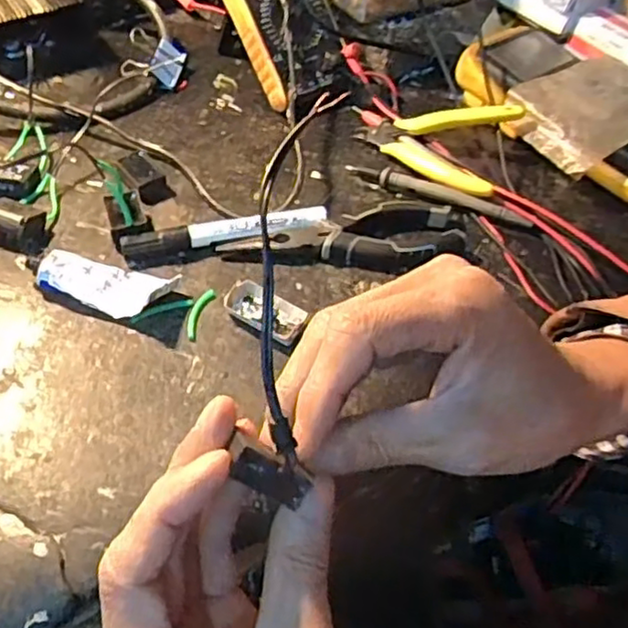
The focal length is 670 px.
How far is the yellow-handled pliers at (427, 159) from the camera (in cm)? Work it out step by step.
Edges: (366, 141), (523, 113)
True size parallel to the image plane ≈ 12.0 cm
Size in the image = √((523 − 366)² + (141 − 113)²) = 159 px
Depth = focal length × true size ÷ size in the image = 670 × 12.0 ÷ 159 = 50.6 cm
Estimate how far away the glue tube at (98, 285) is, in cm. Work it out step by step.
Edges: (39, 261), (175, 291)
True size parallel to the image plane ≈ 8.4 cm
Size in the image = √((175 − 39)² + (291 − 261)²) = 139 px
Depth = focal length × true size ÷ size in the image = 670 × 8.4 ÷ 139 = 40.5 cm
